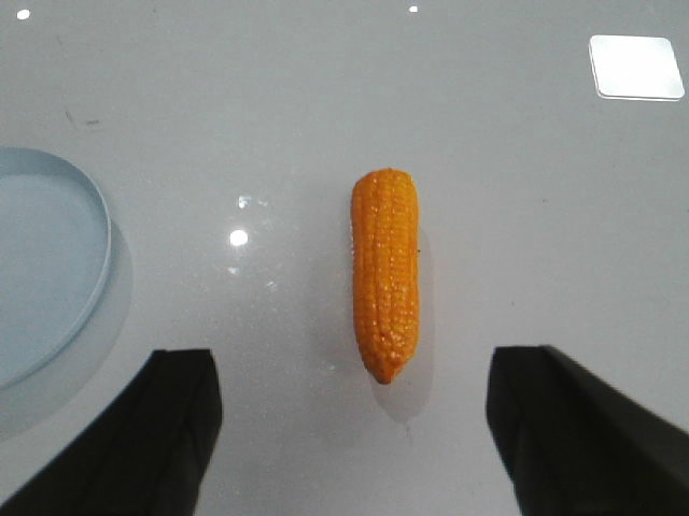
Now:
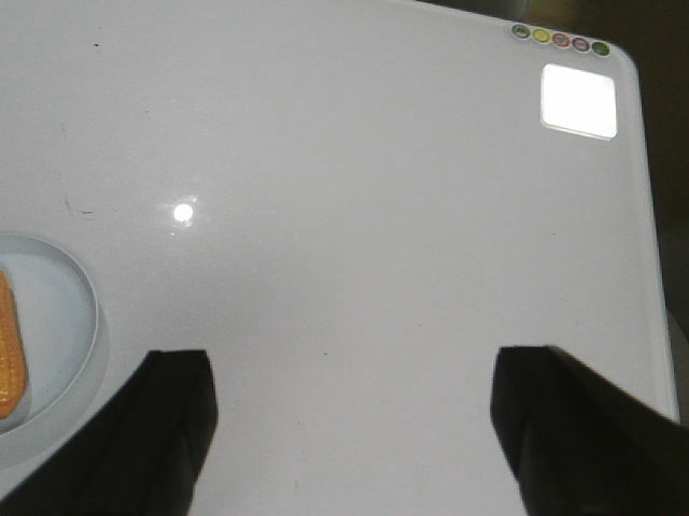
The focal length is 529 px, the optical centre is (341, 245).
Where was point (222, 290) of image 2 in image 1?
[267, 187]
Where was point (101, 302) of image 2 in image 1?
[116, 218]
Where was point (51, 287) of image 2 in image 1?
[53, 208]
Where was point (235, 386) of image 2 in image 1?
[299, 298]
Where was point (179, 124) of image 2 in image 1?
[192, 16]
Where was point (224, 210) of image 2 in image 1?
[258, 98]
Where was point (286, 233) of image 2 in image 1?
[340, 113]
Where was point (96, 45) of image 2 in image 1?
out of view
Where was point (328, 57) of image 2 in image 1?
out of view
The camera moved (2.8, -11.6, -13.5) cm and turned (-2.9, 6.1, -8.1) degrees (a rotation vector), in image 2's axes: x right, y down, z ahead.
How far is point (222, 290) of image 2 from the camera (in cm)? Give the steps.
In image 1: (267, 187)
Lens distortion: small
Without the rotation = (267, 187) rotated by (2.9, -6.1, 8.1) degrees = (219, 144)
Disparity in y = 144 - 290 = -146 px
Pixels from centre = 144 - 245 = -101 px
Depth = (focal length * move down - pixels from centre * move ahead) / disparity = (529 * (-11.6) - (-101) * (-13.5)) / (-146) = (-6136.4 - 1363.5) / (-146) = -7499.9 / (-146) = 51.4 cm
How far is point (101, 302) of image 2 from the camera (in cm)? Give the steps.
In image 1: (116, 218)
Lens distortion: small
Without the rotation = (116, 218) rotated by (2.9, -6.1, 8.1) degrees = (53, 151)
Disparity in y = 151 - 302 = -151 px
Pixels from centre = 151 - 245 = -94 px
Depth = (focal length * move down - pixels from centre * move ahead) / disparity = (529 * (-11.6) - (-94) * (-13.5)) / (-151) = (-6136.4 - 1269) / (-151) = -7405.4 / (-151) = 49.0 cm
